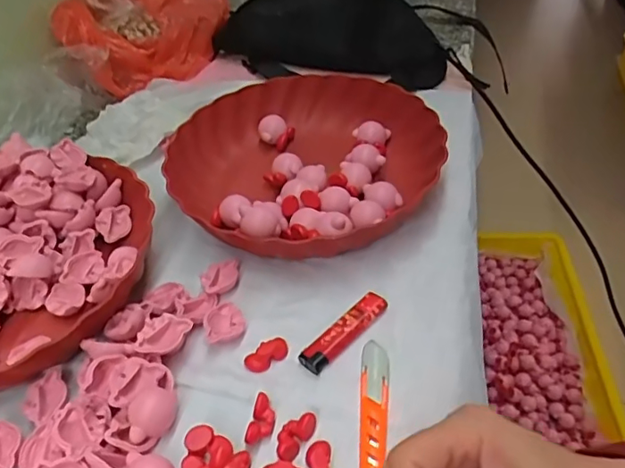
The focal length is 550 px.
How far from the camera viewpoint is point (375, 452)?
12.59 inches

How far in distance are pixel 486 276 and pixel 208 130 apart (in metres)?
0.941

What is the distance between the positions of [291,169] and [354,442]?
25.1 cm

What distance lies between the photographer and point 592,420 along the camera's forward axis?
1026mm

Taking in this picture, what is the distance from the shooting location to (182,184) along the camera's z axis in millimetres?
490

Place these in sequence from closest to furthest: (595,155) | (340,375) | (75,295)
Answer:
(340,375)
(75,295)
(595,155)

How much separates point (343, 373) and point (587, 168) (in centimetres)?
141.7

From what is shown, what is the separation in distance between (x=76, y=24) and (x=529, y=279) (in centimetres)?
107.6

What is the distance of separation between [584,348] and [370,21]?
83.7cm

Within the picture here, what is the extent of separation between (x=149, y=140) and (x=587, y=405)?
3.075 ft

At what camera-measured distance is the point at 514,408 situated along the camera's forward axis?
3.352 ft

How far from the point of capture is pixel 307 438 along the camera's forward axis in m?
0.333

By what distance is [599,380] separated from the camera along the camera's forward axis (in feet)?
3.534

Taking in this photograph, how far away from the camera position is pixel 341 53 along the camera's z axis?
71.0cm

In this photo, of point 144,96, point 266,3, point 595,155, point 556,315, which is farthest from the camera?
point 595,155

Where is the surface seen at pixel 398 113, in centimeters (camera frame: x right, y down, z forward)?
(8.3, -11.6, 52.5)

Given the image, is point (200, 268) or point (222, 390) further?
point (200, 268)

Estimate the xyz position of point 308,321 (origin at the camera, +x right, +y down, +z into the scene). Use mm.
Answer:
(-3, 64, 399)

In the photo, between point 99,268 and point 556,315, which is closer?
point 99,268

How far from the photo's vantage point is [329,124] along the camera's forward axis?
1.884 feet

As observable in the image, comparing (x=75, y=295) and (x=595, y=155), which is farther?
(x=595, y=155)

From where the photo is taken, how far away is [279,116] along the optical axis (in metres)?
0.554

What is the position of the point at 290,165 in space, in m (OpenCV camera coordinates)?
(-0.020, -0.062, 0.496)
